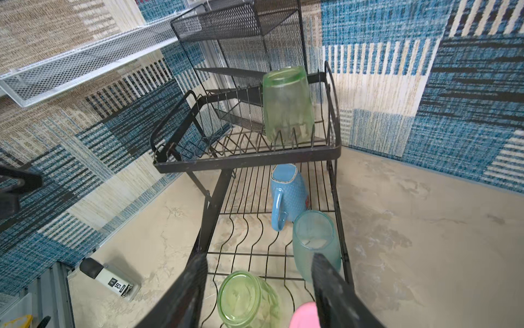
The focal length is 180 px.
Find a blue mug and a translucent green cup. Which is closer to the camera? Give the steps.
Blue mug: at (288, 188), depth ≈ 35.0 cm
Translucent green cup: at (248, 305), depth ≈ 24.9 cm
Comparison: 24.9 < 35.0
Answer: translucent green cup
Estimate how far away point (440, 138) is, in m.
0.403
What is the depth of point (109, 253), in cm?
50.9
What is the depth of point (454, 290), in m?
0.286
